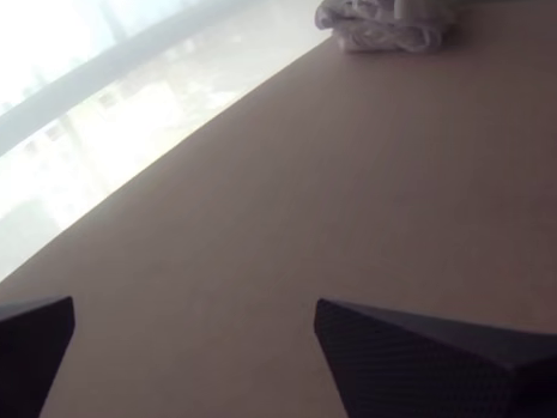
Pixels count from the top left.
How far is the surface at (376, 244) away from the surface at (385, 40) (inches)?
17.1 inches.
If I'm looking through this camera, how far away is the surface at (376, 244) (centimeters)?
25.1 centimeters.
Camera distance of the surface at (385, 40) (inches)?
22.6 inches.
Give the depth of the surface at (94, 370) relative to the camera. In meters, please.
0.231 meters.
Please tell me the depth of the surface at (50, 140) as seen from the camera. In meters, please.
0.632 meters.
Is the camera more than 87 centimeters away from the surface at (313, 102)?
No.
